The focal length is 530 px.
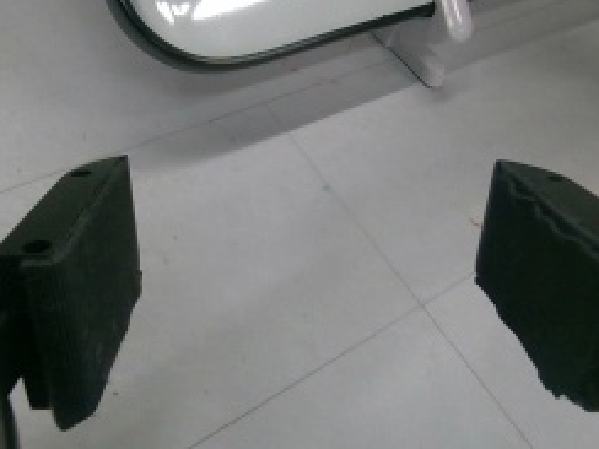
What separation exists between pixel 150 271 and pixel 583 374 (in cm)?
11.2

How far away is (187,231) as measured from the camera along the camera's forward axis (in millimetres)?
162

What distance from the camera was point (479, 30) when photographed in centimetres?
25.0

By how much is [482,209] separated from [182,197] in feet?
0.342

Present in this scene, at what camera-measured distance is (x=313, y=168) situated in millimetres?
186

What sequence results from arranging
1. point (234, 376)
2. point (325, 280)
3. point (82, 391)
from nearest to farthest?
point (82, 391) < point (234, 376) < point (325, 280)

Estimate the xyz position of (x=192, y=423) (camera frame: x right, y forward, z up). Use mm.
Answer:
(-27, 132, -50)

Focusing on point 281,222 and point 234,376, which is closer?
point 234,376

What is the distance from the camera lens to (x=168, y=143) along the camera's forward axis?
179mm

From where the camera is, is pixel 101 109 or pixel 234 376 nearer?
pixel 234 376

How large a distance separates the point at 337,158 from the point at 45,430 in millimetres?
124

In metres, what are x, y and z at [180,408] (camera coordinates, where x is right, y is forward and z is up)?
(-0.030, 0.133, -0.047)

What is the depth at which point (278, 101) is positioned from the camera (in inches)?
7.89

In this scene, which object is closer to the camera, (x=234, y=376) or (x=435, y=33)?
(x=234, y=376)

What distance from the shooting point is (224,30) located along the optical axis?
15.9 cm

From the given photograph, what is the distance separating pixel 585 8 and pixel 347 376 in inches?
9.51

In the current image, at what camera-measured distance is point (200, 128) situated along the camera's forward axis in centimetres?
18.5

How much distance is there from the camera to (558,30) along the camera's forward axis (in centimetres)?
26.4

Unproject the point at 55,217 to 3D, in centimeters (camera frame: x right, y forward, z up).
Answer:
(-3.8, 8.1, 0.1)

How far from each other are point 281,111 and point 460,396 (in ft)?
0.375

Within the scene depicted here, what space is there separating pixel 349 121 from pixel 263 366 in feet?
0.331

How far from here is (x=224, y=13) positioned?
0.159m

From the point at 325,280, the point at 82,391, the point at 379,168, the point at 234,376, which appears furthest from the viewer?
the point at 379,168
